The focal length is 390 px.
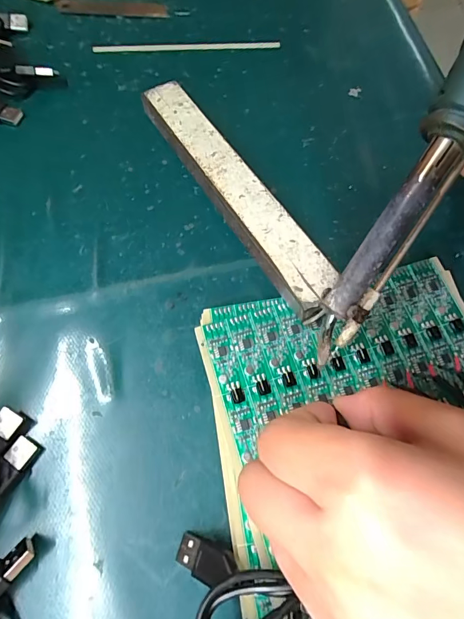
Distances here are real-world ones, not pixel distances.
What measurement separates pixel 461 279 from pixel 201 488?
19.2 cm

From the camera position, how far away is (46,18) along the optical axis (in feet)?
1.046

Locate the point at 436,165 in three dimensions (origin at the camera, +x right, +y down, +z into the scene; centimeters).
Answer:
(8.2, -5.8, 15.4)

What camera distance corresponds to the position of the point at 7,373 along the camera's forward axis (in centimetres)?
21.7

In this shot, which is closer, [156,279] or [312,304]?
[312,304]

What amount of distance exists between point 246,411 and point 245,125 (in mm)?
206

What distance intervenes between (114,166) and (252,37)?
0.548 ft

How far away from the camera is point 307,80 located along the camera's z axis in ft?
0.971

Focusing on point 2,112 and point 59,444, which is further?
point 2,112

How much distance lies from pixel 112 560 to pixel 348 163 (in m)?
0.270

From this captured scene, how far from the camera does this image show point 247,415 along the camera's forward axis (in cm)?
19.1

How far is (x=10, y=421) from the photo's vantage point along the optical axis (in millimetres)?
199

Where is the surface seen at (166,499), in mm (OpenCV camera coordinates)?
(-32, 92, 196)

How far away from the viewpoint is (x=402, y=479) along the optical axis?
0.343ft

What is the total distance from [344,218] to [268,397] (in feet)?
0.427

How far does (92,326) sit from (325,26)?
0.311 meters

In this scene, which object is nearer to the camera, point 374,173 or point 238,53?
point 374,173

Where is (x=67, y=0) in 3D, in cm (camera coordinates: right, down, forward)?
(-14.2, -26.8, 32.5)

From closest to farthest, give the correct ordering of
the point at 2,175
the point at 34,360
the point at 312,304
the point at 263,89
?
the point at 312,304, the point at 34,360, the point at 2,175, the point at 263,89

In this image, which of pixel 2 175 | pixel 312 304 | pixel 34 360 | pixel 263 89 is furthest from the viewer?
pixel 263 89

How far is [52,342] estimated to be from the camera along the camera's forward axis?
0.224 metres

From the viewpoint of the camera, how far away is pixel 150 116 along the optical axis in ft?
0.884

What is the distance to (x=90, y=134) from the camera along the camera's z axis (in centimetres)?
27.7
